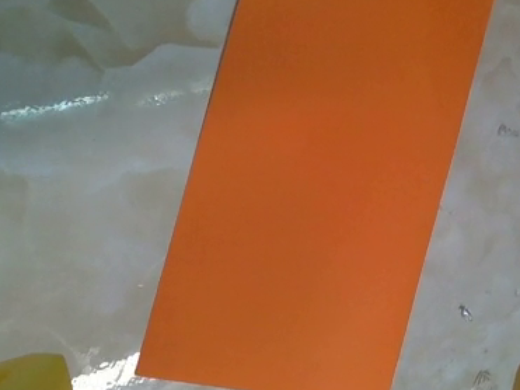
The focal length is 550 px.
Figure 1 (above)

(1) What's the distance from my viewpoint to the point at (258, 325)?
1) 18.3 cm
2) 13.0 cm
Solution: 1)
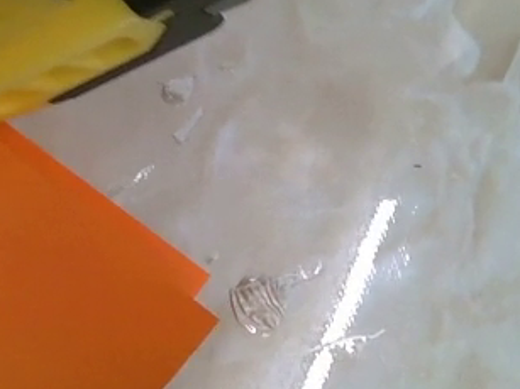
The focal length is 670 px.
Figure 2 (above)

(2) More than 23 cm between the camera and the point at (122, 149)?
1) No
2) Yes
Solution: 1)
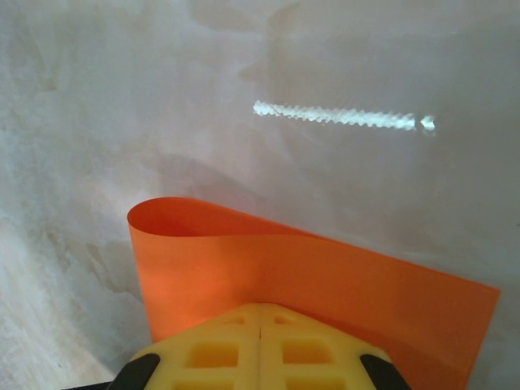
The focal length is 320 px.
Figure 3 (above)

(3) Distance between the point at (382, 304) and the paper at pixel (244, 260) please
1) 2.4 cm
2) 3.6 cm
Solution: 2)
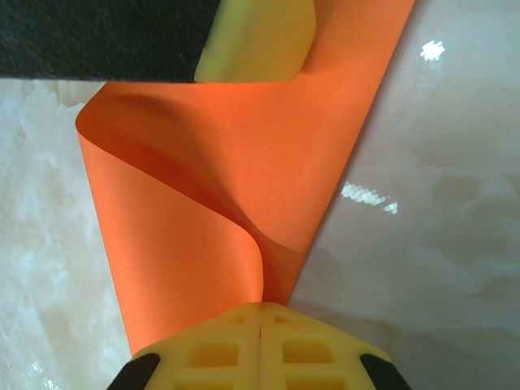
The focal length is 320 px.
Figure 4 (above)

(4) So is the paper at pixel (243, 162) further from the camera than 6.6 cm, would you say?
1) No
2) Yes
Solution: 2)
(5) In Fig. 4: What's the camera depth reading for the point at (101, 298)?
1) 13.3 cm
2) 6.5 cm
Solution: 1)
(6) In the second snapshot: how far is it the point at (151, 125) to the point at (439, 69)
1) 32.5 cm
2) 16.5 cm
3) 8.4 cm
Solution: 3)
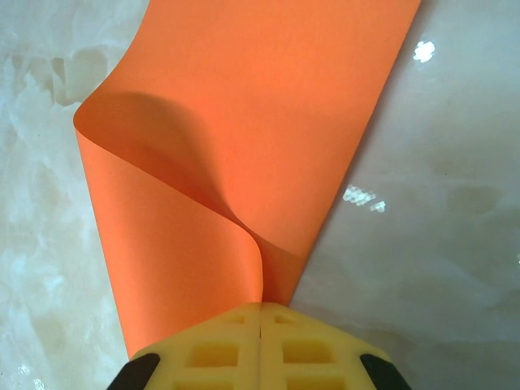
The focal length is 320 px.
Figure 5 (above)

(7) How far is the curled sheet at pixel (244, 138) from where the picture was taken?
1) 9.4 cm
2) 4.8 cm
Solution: 1)
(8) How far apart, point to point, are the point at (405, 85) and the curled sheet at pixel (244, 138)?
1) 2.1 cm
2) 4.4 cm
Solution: 2)
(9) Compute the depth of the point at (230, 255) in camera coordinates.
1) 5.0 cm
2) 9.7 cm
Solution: 2)
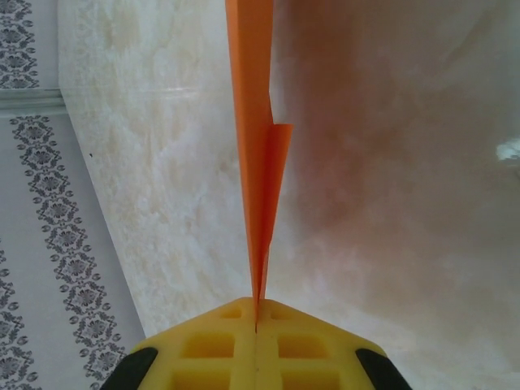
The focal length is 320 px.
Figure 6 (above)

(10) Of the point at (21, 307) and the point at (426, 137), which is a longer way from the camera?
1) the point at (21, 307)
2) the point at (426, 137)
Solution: 1)
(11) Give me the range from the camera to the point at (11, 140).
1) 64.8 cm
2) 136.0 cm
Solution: 1)
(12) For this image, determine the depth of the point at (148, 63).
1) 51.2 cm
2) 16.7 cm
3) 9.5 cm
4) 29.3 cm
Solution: 4)
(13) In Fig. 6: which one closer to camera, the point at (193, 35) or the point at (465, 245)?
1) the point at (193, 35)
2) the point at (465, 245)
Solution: 2)
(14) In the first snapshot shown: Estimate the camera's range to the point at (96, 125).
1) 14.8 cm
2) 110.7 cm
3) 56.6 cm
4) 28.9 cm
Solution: 1)
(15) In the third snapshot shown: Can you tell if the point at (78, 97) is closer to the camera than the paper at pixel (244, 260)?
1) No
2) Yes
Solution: 1)
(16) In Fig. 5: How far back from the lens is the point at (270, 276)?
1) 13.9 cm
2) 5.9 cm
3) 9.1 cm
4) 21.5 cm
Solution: 3)
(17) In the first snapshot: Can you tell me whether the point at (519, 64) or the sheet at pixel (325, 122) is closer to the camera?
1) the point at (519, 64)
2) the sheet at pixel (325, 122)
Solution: 2)
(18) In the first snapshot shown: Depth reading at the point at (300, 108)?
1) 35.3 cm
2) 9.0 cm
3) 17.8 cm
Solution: 3)
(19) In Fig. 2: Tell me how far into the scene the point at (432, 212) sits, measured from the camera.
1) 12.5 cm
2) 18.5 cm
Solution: 2)
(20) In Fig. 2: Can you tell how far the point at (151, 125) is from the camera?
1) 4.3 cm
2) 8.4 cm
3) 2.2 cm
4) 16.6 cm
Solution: 4)
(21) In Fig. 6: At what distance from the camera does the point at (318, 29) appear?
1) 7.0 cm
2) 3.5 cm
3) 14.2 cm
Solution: 3)
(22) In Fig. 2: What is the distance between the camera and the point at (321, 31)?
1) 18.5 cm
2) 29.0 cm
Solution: 1)
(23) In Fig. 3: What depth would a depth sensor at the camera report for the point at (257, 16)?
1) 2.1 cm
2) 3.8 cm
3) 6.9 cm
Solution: 3)
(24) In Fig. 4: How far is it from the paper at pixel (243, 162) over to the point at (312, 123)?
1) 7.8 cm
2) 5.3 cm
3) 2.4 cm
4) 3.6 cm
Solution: 3)
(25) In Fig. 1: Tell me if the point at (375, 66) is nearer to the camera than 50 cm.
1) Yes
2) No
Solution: 1)
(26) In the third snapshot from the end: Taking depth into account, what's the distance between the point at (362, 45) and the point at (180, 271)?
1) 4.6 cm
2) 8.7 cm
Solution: 2)
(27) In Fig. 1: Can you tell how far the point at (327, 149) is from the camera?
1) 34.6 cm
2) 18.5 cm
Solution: 2)
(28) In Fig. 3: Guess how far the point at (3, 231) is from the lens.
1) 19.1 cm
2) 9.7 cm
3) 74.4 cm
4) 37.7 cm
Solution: 1)
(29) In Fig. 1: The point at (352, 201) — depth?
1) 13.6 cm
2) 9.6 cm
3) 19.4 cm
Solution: 3)
